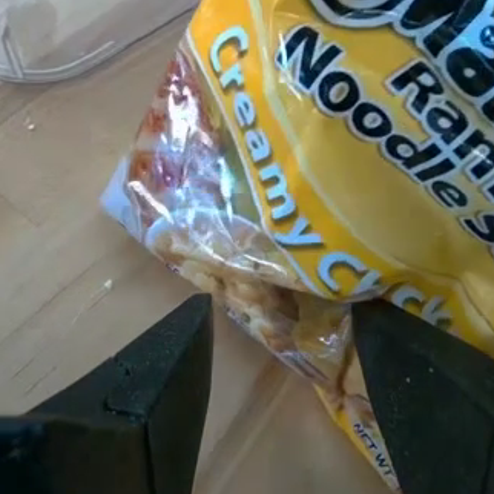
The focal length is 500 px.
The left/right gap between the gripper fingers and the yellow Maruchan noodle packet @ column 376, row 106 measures 12 millimeters right.
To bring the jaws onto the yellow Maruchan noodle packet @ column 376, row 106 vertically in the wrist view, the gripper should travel 46 millimeters up.
